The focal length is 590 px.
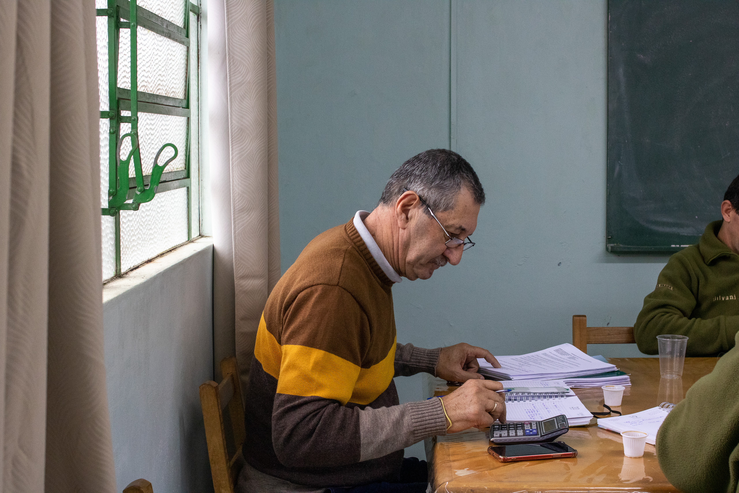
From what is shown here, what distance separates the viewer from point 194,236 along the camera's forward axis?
6.23ft

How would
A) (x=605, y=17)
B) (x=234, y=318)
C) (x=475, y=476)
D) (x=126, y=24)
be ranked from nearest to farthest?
(x=475, y=476) < (x=126, y=24) < (x=234, y=318) < (x=605, y=17)

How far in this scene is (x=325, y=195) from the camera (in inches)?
107

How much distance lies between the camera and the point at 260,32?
178 centimetres

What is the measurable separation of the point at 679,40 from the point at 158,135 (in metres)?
2.27

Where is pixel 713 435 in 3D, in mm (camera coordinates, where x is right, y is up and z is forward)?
(498, -274, 858)

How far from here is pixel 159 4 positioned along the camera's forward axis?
5.12ft

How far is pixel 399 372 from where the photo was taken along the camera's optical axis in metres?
1.70

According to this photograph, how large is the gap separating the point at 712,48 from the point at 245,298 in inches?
90.8

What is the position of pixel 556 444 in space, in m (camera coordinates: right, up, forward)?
(0.36, -0.38, 1.15)

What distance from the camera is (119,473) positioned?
41.8 inches

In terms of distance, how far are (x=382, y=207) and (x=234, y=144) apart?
555mm

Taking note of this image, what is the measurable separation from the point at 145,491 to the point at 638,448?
85 centimetres

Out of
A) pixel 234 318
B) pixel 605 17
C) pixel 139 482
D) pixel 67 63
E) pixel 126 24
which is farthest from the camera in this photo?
pixel 605 17

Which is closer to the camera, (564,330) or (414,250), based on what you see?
(414,250)

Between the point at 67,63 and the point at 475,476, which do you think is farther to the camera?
the point at 475,476

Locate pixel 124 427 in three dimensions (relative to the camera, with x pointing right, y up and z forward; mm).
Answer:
(-445, -329, 1077)

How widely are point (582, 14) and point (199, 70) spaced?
67.1 inches

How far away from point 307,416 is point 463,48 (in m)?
2.00

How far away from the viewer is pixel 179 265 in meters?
1.48

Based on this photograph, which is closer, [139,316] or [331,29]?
[139,316]

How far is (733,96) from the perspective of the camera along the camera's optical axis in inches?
103

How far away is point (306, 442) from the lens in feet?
3.76
